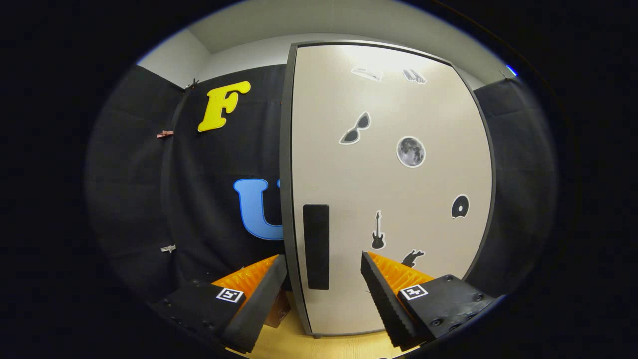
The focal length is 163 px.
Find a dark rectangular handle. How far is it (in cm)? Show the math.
Position in the image: (316, 247)
Endpoints: (304, 247), (329, 247)
Size in the image = 329 − 304 = 25 px
Actual size ≈ 3.3 cm
Depth = focal length × actual size / size in the image = 163 × 3.3 / 25 = 21.5 cm
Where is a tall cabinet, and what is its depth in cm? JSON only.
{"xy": [393, 189], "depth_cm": 20.1}
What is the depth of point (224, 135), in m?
0.622
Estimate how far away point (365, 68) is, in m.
0.195
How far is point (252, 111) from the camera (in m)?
0.623
